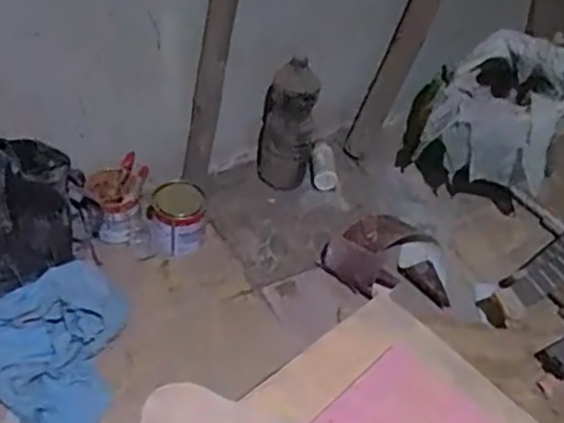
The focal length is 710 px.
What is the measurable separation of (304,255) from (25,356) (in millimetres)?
563

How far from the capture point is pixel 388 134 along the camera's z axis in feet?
5.536

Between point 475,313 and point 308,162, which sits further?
point 308,162

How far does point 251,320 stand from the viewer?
50.59 inches

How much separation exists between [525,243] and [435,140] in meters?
0.309

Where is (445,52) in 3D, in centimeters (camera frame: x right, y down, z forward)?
(36.9, -35.8, 160.4)

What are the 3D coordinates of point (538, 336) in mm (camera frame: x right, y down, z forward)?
(468, 228, 1299)

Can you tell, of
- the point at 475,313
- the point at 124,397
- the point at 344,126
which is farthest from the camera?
the point at 344,126

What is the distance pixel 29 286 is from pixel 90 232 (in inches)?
10.03

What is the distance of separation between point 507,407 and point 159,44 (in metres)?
0.928

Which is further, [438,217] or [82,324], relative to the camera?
[438,217]

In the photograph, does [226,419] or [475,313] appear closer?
[226,419]

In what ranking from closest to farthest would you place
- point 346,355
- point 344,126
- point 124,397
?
point 346,355 → point 124,397 → point 344,126

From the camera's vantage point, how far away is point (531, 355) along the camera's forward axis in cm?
128.0

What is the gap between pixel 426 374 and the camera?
750mm

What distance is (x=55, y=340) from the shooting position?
115.8 cm

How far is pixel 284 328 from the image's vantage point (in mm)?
1269

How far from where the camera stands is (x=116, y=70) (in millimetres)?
1346

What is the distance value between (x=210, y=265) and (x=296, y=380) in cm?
66.4

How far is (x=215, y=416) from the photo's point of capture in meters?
0.655

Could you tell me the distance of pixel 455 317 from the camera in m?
1.334

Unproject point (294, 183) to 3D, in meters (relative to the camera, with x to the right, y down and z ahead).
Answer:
(0.026, -0.060, 1.546)

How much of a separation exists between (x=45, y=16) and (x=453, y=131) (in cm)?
80.1
